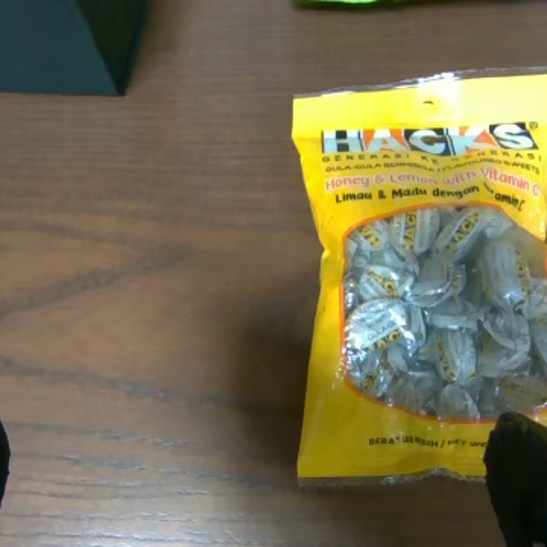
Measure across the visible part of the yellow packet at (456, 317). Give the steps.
Actual size ~ 16.8 cm
Endpoints: (442, 74), (466, 478)
Size in the image = sqrt((466 - 442)**2 + (478 - 74)**2) = 405 px
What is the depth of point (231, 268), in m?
0.222
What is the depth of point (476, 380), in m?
0.172
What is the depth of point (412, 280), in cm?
18.2
